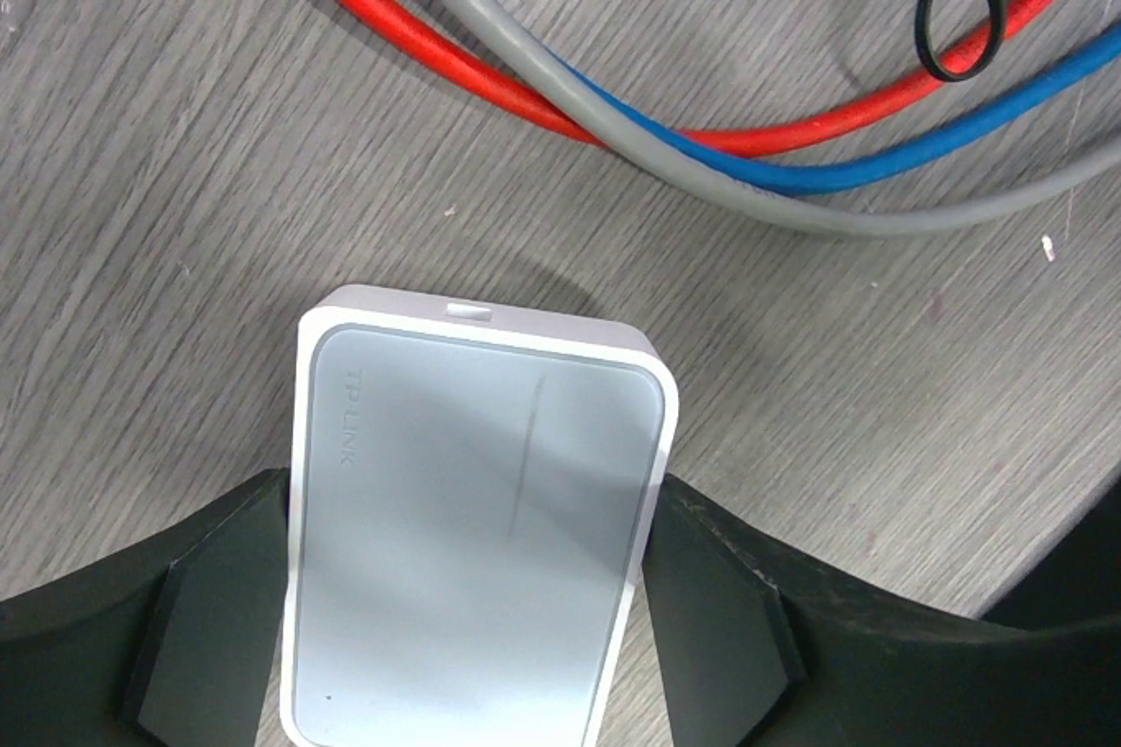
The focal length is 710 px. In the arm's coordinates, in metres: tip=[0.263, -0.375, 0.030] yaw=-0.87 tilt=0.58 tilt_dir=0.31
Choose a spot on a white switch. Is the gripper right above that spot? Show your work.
White switch: at (476, 527)
Where the gripper would land: (458, 483)
Offset right in the picture ≈ 0.001 m
Offset up in the picture ≈ -0.002 m
Picture right, in the arm's axes = (cos(yaw), sin(yaw)) = (cos(-0.87), sin(-0.87)) = (0.645, -0.764)
Picture up, in the arm's axes = (-sin(yaw), cos(yaw)) = (0.764, 0.645)
Move = offset right * picture right + offset up * picture up = 0.001 * (0.645, -0.764) + (-0.002) * (0.764, 0.645) = (-0.001, -0.002) m
Target = tip + move = (0.263, -0.375) + (-0.001, -0.002) = (0.262, -0.377) m
Length of the move = sqrt((-0.001)^2 + (-0.002)^2) = 0.002 m
Lined up (within 0.02 m)? 0.002 < 0.02, so yes
